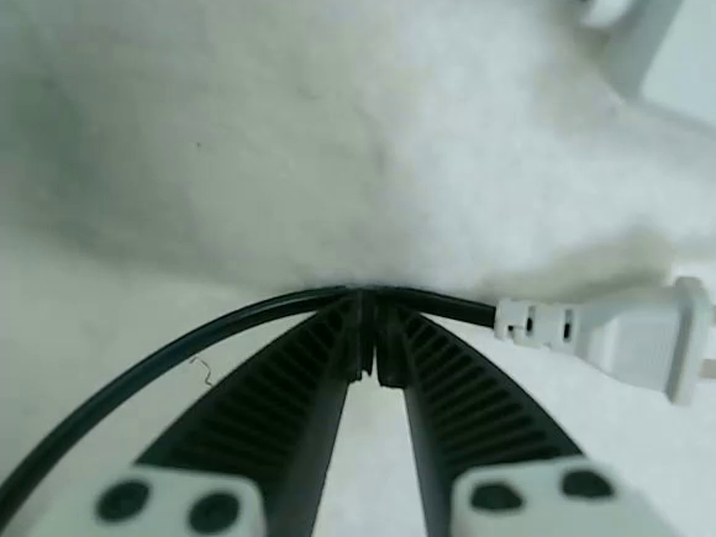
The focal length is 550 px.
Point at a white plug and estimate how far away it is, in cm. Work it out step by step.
Pixel: (640, 333)
Opposite edges: (623, 382), (658, 287)
Apparent size = sqrt((658 - 623)^2 + (382 - 287)^2) = 101 px
Actual size ≈ 2.4 cm
Distance from the camera = focal length * actual size / apparent size = 550 * 2.4 / 101 = 13.1 cm
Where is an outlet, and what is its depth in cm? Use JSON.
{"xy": [700, 48], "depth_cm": 10.0}
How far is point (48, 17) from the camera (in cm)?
11.5
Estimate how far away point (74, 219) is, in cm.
13.7
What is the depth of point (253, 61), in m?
0.12
